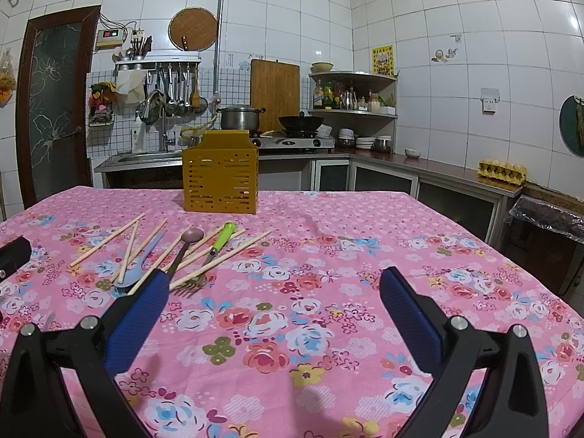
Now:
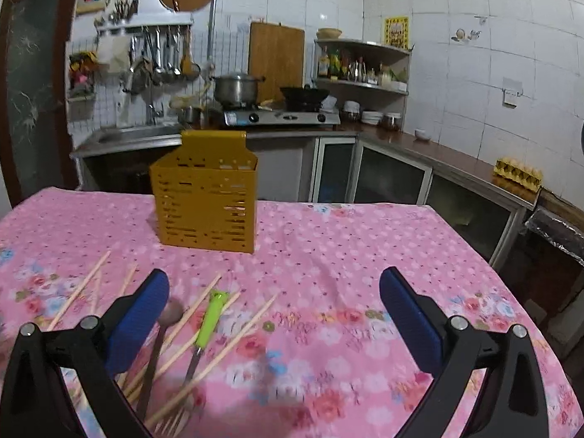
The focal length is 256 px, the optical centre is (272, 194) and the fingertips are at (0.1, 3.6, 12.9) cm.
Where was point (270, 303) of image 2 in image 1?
[267, 233]
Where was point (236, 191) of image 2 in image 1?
[243, 164]
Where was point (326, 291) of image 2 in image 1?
[309, 229]
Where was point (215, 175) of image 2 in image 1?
[228, 153]
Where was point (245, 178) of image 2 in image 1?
[250, 155]
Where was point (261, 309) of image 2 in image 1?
[260, 236]
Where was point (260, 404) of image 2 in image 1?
[257, 279]
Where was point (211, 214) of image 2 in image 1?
[225, 182]
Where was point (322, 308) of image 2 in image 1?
[306, 236]
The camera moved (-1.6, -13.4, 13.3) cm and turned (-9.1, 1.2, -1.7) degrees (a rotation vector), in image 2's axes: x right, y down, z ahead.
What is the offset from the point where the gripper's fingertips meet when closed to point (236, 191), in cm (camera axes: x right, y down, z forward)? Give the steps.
Same point in image 1: (243, 164)
Lens distortion: small
Corrected for the turn = (243, 164) rotated by (9.1, -1.2, 1.7) degrees = (238, 121)
Shift in y = 121 − 191 = -70 px
Pixels from centre = 121 − 194 = -73 px
Depth = (focal length × move down − pixels from centre × move ahead) / shift = (256 × (-13.4) − (-73) × 13.3) / (-70) = (-3430.4 − (-970.9)) / (-70) = -2459.5 / (-70) = 35.1 cm
Right of the camera = (x − centre x) × depth / focal length = (236 − 272) × 35.1 / 256 = -4.9 cm
Down from the camera = (y − centre y) × depth / focal length = (191 − 194) × 35.1 / 256 = -0.4 cm
Offset = (right, down, depth) − fingertips = (-4.9, -0.4, 35.1) − (0.1, 3.6, 12.9) = (-5.0, -4.0, 22.2) cm
Between the fingers? no
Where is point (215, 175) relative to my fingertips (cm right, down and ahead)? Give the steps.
Same point in image 1: (228, 153)
Lens distortion: small
Corrected for the turn = (228, 153) rotated by (9.1, -1.2, 1.7) degrees = (222, 108)
Shift in y = 108 − 175 = -67 px
Pixels from centre = 108 − 194 = -86 px
Depth = (focal length × move down − pixels from centre × move ahead) / shift = (256 × (-13.4) − (-86) × 13.3) / (-67) = (-3430.4 − (-1143.8)) / (-67) = -2286.6 / (-67) = 34.1 cm
Right of the camera = (x − centre x) × depth / focal length = (215 − 272) × 34.1 / 256 = -7.6 cm
Down from the camera = (y − centre y) × depth / focal length = (175 − 194) × 34.1 / 256 = -2.5 cm
Offset = (right, down, depth) − fingertips = (-7.6, -2.5, 34.1) − (0.1, 3.6, 12.9) = (-7.7, -6.1, 21.2) cm
Between the fingers? no
